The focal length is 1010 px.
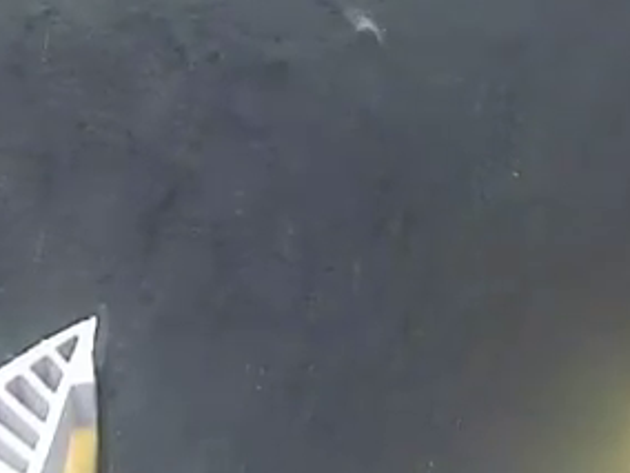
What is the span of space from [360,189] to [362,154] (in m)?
0.012

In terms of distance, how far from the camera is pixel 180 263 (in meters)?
0.233

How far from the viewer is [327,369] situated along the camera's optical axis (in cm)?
23.2

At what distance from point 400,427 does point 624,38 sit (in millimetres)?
168

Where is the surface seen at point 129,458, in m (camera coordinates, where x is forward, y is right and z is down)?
(0.205, -0.038, 0.045)

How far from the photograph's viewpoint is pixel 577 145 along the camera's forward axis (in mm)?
299

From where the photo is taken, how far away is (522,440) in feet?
0.788

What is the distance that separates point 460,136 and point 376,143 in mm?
27

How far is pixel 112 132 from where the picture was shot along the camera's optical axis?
0.246m

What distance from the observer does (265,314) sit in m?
0.233

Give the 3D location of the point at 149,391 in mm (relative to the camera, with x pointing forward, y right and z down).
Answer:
(214, -35, 33)

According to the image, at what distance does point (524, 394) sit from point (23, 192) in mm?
126

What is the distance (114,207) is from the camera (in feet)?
0.769

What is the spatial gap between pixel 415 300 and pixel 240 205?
0.048 meters

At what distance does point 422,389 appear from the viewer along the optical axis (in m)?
0.238

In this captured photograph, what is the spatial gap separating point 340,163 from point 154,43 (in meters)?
0.060

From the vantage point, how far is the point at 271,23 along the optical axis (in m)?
0.284

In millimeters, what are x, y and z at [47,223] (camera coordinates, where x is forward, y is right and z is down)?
(226, -61, -3)
